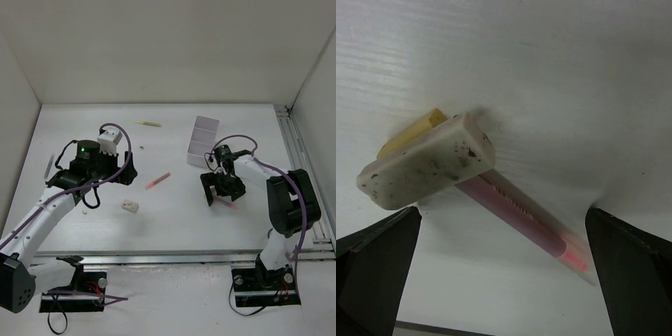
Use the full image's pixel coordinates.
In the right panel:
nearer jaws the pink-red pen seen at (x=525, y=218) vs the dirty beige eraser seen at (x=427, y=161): pink-red pen
